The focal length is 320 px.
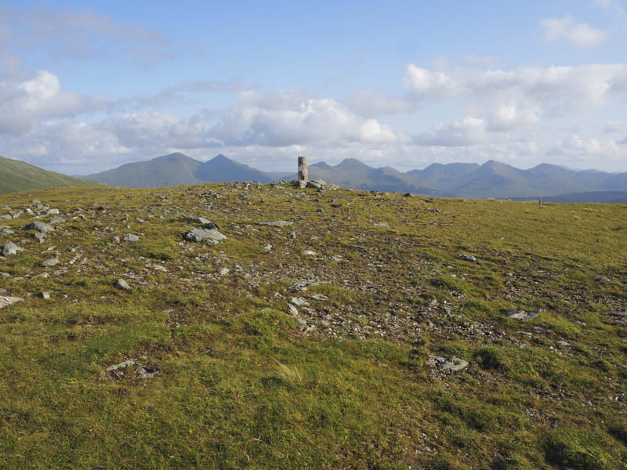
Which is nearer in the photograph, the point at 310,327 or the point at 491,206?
the point at 310,327

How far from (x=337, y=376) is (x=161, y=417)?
4958 millimetres

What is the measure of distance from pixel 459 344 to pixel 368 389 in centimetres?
494

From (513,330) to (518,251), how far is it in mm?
13709

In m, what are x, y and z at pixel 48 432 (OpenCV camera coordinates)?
(-6.08, 4.51, 7.27)

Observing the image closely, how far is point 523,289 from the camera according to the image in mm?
18250

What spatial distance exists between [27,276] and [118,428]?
37.5 ft

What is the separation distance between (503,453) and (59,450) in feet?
33.7

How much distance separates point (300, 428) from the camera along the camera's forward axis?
7930 mm

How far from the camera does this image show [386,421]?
848 cm

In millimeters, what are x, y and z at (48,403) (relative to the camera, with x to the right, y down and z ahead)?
(-6640, 4240, 7965)

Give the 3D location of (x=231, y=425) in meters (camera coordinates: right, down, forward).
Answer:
(-2.02, 4.72, 7.84)

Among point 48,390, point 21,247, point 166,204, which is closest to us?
point 48,390

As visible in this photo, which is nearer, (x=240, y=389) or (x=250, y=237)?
(x=240, y=389)

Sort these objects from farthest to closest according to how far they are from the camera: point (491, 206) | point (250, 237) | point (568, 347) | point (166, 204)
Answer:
point (491, 206) → point (166, 204) → point (250, 237) → point (568, 347)

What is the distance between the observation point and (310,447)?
24.5 feet

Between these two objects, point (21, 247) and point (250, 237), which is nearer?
point (21, 247)

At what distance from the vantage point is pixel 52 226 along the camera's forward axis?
20.9 metres

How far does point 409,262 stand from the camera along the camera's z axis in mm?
21984

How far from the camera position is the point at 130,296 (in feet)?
45.6

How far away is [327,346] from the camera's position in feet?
38.4

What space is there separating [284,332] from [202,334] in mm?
3015

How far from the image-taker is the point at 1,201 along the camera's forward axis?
4106cm
